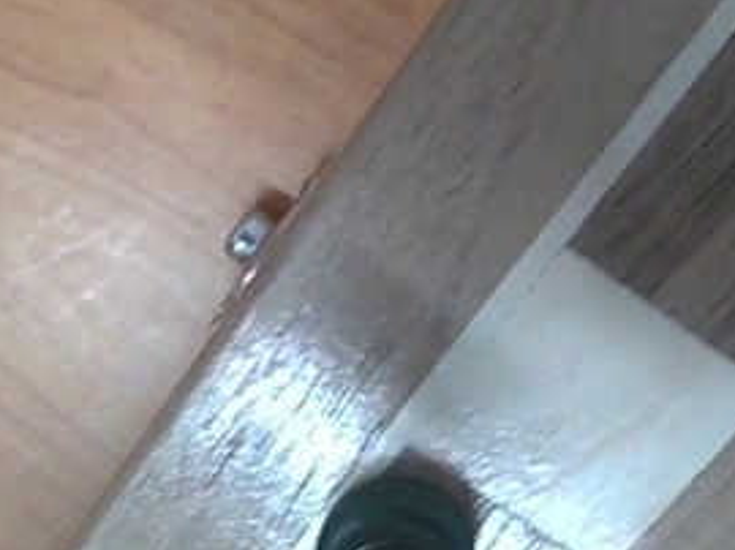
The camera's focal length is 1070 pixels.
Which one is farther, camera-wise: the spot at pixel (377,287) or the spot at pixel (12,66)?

the spot at pixel (12,66)

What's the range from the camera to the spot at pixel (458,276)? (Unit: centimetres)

12 centimetres

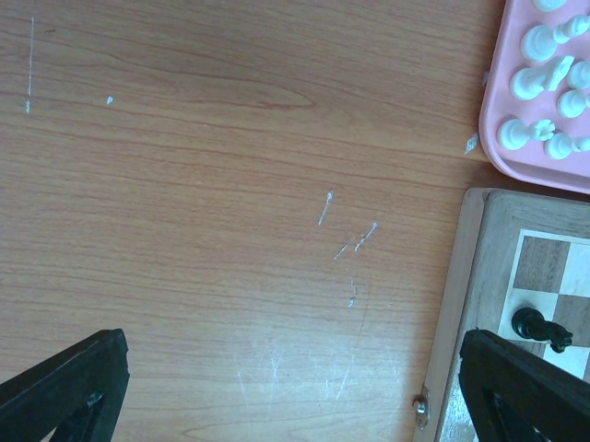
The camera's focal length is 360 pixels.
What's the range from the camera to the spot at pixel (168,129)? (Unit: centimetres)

19 centimetres

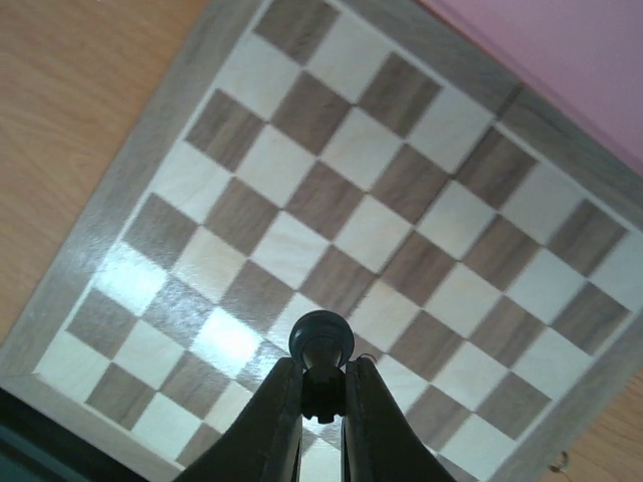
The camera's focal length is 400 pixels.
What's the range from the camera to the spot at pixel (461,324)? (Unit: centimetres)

20 centimetres

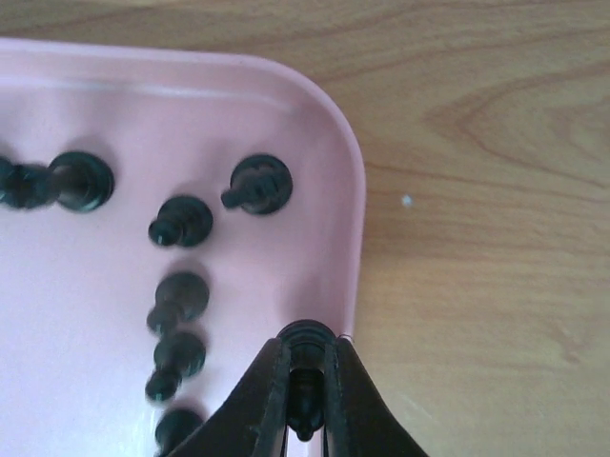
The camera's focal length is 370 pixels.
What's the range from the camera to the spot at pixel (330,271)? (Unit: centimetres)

12 centimetres

